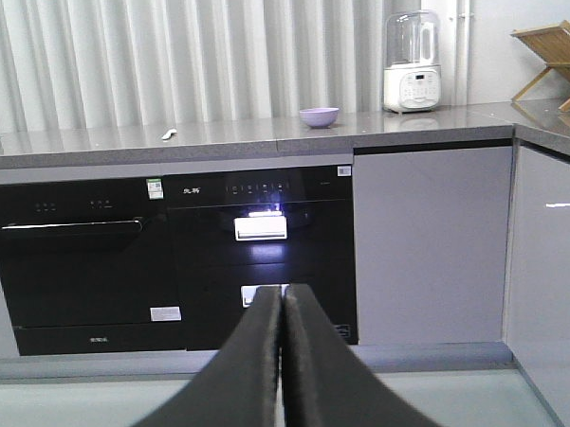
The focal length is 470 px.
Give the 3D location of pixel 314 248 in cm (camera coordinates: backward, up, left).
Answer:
(-151.4, -11.3, -9.5)

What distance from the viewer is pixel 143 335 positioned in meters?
1.64

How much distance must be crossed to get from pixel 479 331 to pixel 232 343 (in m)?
1.64

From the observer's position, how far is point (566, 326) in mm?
1209

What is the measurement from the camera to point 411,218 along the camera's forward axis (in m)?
1.47

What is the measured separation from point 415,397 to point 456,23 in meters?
1.38

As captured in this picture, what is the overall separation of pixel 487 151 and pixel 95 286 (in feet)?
4.32

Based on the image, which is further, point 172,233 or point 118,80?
point 118,80

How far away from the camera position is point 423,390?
1515 millimetres

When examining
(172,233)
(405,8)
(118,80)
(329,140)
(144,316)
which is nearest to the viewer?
(329,140)

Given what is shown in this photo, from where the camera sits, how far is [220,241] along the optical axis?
1.52 meters

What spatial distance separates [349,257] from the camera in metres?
1.52

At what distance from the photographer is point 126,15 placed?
6.317 ft

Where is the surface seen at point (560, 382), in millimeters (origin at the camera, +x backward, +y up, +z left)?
(-1195, -421, -685)

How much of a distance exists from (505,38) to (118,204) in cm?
156.6

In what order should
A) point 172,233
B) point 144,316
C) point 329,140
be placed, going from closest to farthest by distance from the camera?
point 329,140 < point 172,233 < point 144,316

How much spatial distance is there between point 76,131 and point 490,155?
5.179ft

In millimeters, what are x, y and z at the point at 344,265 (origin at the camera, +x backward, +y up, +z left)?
(-1530, -169, -194)

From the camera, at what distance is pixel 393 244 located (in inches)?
58.95

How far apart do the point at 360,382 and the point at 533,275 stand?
1.46m

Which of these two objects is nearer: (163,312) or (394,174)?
(394,174)

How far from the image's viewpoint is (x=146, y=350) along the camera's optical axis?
165.7 cm

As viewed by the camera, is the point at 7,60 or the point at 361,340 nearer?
the point at 361,340
